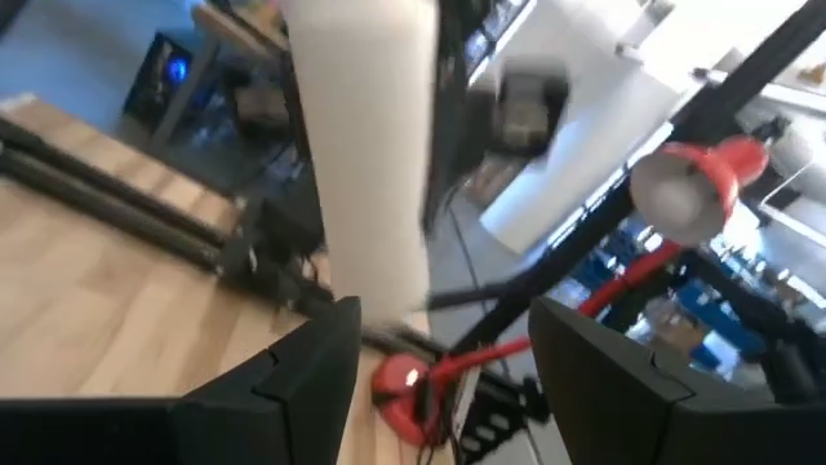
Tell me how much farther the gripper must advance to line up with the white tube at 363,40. 0.043 m
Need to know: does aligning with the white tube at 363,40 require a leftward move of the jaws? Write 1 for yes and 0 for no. 1
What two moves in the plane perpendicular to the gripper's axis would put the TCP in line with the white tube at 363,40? left by 0.026 m; up by 0.068 m
